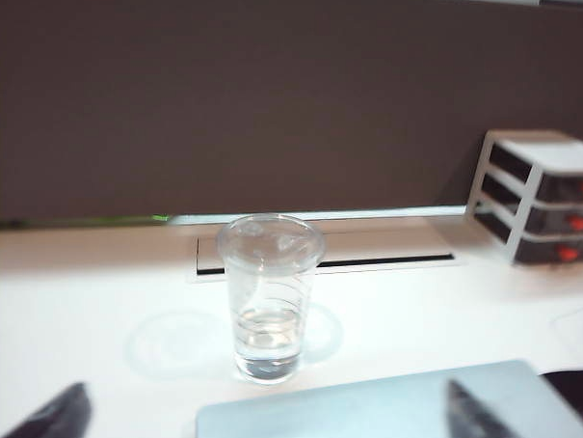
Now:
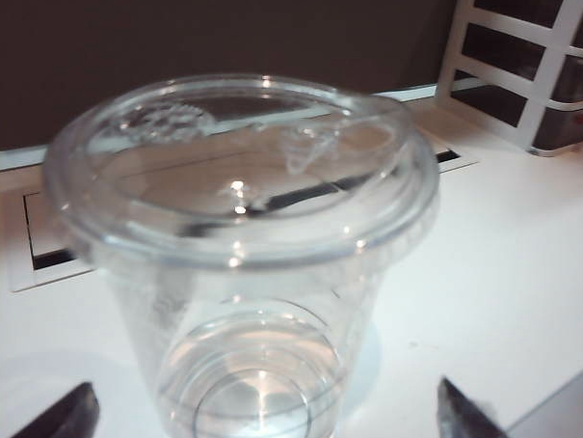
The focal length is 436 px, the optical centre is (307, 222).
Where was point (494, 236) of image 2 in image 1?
[442, 309]
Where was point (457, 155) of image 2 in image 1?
[453, 258]
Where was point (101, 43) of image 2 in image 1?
[250, 170]
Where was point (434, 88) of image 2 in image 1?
[464, 209]
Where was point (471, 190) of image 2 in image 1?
[447, 281]
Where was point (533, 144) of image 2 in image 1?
[514, 259]
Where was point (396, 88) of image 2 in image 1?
[434, 205]
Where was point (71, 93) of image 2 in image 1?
[231, 191]
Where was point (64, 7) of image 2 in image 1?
[236, 153]
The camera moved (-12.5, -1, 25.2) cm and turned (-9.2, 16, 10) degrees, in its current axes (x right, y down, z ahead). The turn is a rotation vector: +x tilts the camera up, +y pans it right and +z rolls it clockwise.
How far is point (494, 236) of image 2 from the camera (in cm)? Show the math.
Same point in image 1: (442, 309)
Lens distortion: small
Without the rotation = (442, 309) rotated by (9.2, -16, -10) degrees = (322, 223)
Parallax in x = 322 - 494 = -172 px
Pixels from centre = 322 - 307 = 15 px
Depth = (focal length × move right - pixels from centre × move ahead) / parallax = (436 × (-12.5) - 15 × 25.2) / (-172) = (-5450 - 378) / (-172) = -5828 / (-172) = 33.9 cm
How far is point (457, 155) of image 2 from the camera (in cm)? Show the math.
Same point in image 1: (453, 258)
Lens distortion: small
Without the rotation = (453, 258) rotated by (9.2, -16, -10) degrees = (325, 173)
Parallax in x = 325 - 457 = -132 px
Pixels from centre = 325 - 307 = 18 px
Depth = (focal length × move right - pixels from centre × move ahead) / parallax = (436 × (-12.5) - 18 × 25.2) / (-132) = (-5450 - 453.6) / (-132) = -5903.6 / (-132) = 44.7 cm
